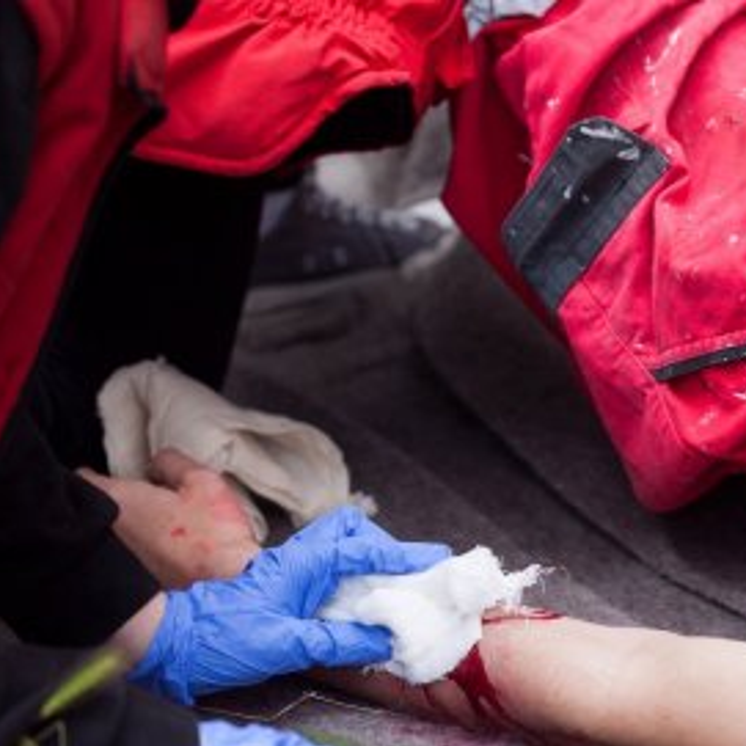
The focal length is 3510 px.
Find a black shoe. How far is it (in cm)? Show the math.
Position in the image: (337, 240)
Edges: (260, 249), (444, 227)
Size in pixels = √((444 − 260)² + (249 − 227)²) = 185 px
True size ≈ 12.4 cm
Depth = focal length × true size / size in pixels = 3510 × 12.4 / 185 = 235.3 cm
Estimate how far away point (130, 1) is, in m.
1.636
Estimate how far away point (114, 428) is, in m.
1.971
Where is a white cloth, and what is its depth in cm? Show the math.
Position in the image: (221, 444)
Edges: (100, 395), (370, 502)
Size in pixels = √((370 − 100)² + (502 − 395)²) = 290 px
True size ≈ 16.4 cm
Depth = focal length × true size / size in pixels = 3510 × 16.4 / 290 = 198.5 cm
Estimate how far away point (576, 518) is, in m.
2.059
